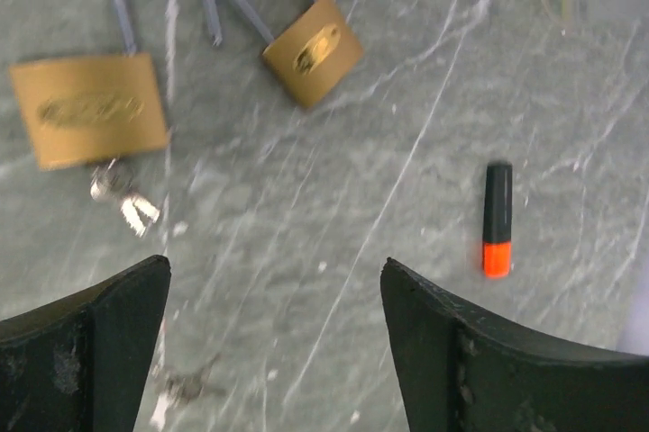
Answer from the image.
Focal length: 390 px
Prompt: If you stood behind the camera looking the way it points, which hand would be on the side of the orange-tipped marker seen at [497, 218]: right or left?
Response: right

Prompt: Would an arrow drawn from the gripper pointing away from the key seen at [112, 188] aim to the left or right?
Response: right

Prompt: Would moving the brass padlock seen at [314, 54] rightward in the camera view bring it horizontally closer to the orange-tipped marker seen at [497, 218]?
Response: yes

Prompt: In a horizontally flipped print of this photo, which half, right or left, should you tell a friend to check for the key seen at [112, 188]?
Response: right

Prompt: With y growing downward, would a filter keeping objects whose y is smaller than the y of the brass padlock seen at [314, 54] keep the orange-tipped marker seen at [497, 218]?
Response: no

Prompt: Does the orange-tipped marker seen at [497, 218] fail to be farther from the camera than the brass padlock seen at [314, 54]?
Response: no

